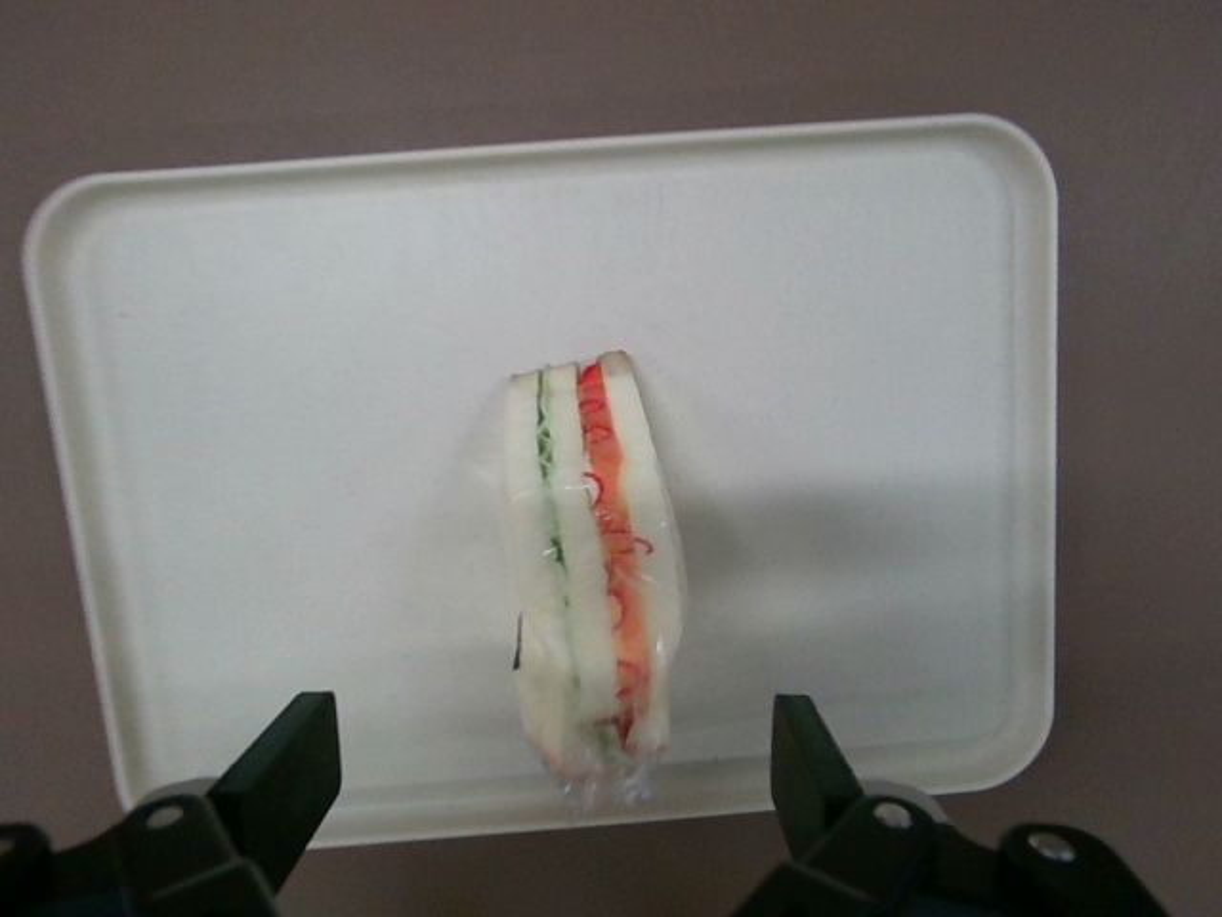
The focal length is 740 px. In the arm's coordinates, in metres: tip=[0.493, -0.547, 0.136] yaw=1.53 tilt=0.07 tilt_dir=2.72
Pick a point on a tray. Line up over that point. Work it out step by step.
Tray: at (230, 381)
Going straight down, the gripper lands at: (568, 635)
Gap right in the picture: about -0.130 m
Gap up in the picture: about 0.074 m
Picture right, in the arm's axes = (cos(yaw), sin(yaw)) = (cos(1.53), sin(1.53)) = (0.041, 0.999)
Picture up, in the arm's axes = (-sin(yaw), cos(yaw)) = (-0.999, 0.041)
Move = gap right * picture right + gap up * picture up = -0.130 * (0.041, 0.999) + 0.074 * (-0.999, 0.041) = (-0.079, -0.127) m
Target = tip + move = (0.493, -0.547) + (-0.079, -0.127) = (0.414, -0.674) m
Distance to move = sqrt((-0.079)^2 + (-0.127)^2) = 0.150 m
Lined up already (within 0.02 m)? 0.150 >= 0.02, so no
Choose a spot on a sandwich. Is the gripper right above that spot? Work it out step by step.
Sandwich: at (581, 574)
Going straight down, the gripper lands at: (568, 635)
Gap right in the picture: about 0.004 m
Gap up in the picture: about 0.015 m
Picture right, in the arm's axes = (cos(yaw), sin(yaw)) = (cos(1.53), sin(1.53)) = (0.041, 0.999)
Picture up, in the arm's axes = (-sin(yaw), cos(yaw)) = (-0.999, 0.041)
Move = gap right * picture right + gap up * picture up = 0.004 * (0.041, 0.999) + 0.015 * (-0.999, 0.041) = (-0.015, 0.005) m
Target = tip + move = (0.493, -0.547) + (-0.015, 0.005) = (0.478, -0.542) m
Distance to move = sqrt((-0.015)^2 + 0.005^2) = 0.016 m
Lined up (within 0.02 m)? 0.016 < 0.02, so yes
